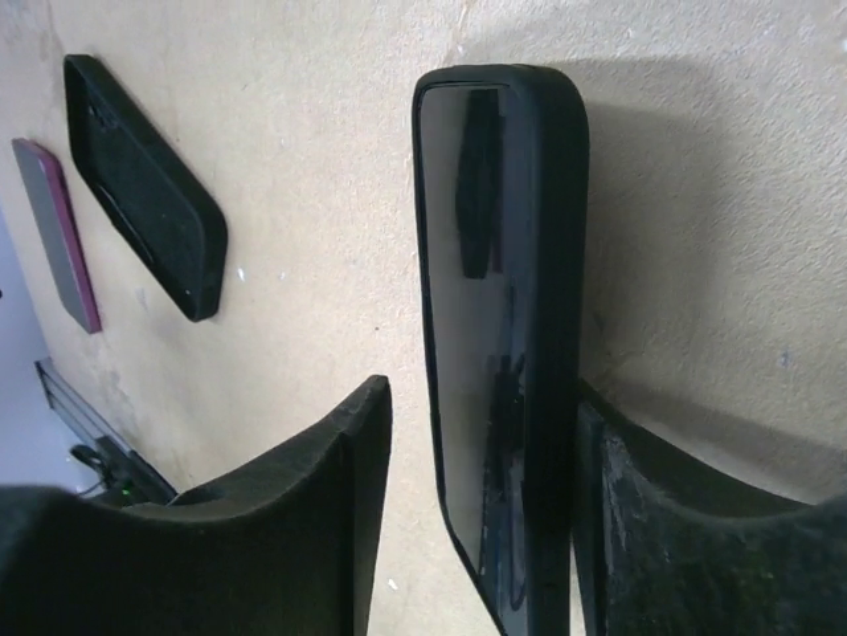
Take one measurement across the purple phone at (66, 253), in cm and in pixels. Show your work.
True span: about 14.8 cm
Opposite edges: (32, 142), (91, 333)
Apparent span = sqrt((91 - 32)^2 + (333 - 142)^2) = 200 px
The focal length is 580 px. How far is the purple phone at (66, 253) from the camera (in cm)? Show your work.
Distance = focal length * true span / apparent span = 580 * 14.8 / 200 = 42.9 cm
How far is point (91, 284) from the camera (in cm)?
44.2
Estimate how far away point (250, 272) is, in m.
0.27
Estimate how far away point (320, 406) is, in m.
0.26
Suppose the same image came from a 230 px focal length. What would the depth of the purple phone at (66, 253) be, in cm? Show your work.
Distance = focal length * true span / apparent span = 230 * 14.8 / 200 = 17.0 cm
